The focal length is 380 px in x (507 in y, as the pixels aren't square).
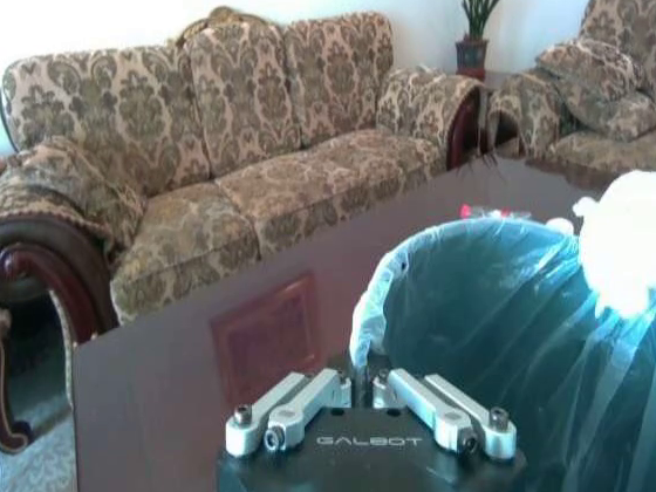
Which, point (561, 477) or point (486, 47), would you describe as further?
point (486, 47)

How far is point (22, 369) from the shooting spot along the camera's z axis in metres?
1.53

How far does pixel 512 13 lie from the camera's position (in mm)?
3248

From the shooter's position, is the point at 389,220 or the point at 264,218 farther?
the point at 264,218

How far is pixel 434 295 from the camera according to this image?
1.061 ft

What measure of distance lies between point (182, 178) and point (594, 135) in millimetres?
2030

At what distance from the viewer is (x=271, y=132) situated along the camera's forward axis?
2.09 m

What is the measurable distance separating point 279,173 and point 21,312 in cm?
106.7

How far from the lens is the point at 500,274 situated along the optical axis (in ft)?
1.09

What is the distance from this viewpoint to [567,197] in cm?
122.9

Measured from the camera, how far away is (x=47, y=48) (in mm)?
1796

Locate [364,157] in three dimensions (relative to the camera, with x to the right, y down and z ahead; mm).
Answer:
(190, -341, 1942)

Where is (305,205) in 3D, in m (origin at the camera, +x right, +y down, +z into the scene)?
(-0.095, -0.130, 1.621)

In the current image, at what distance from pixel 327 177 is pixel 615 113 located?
4.636ft

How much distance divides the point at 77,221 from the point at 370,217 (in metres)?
0.98

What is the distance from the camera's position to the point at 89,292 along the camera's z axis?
131.2cm

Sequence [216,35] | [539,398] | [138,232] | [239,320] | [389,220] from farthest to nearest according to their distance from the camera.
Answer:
[216,35], [138,232], [389,220], [239,320], [539,398]
